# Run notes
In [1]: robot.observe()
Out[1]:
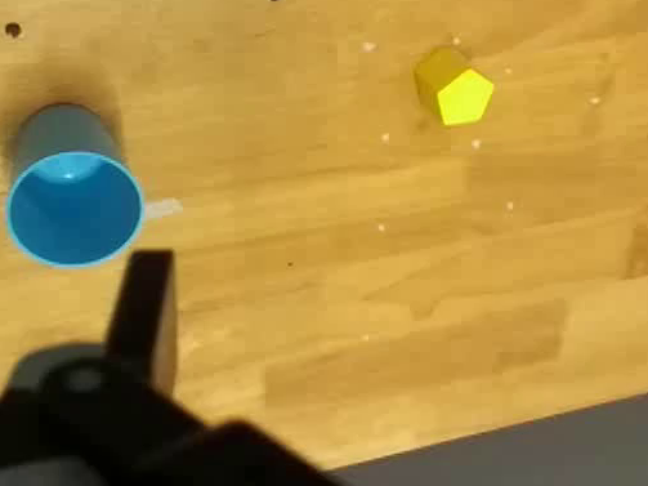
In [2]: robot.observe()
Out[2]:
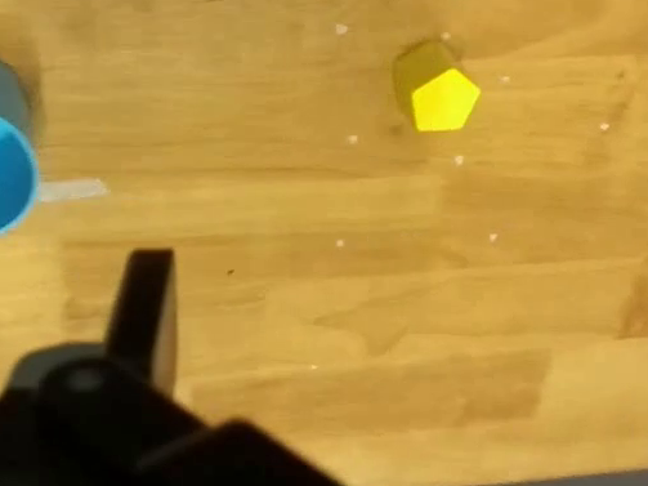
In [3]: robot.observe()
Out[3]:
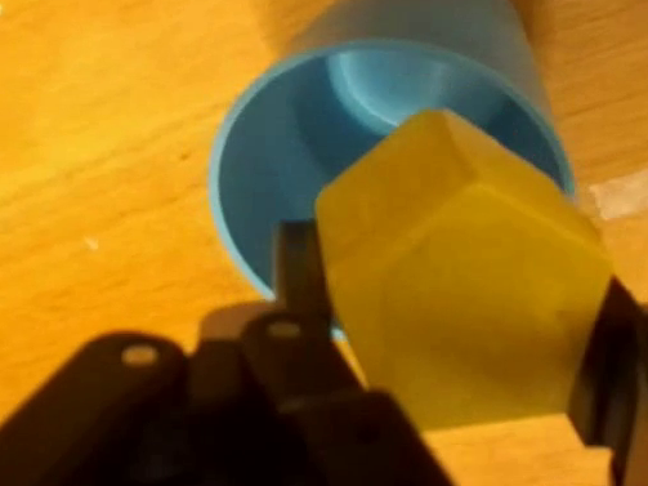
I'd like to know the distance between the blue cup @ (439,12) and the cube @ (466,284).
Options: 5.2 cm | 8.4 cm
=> 8.4 cm
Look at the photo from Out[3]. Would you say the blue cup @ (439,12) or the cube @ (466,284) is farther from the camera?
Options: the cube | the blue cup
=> the blue cup
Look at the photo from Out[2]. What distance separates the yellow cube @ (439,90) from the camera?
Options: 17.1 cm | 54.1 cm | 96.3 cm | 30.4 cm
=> 54.1 cm
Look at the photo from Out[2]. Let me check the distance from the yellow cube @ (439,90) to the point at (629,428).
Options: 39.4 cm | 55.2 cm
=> 39.4 cm
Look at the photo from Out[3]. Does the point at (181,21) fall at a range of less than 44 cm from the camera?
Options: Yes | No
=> Yes
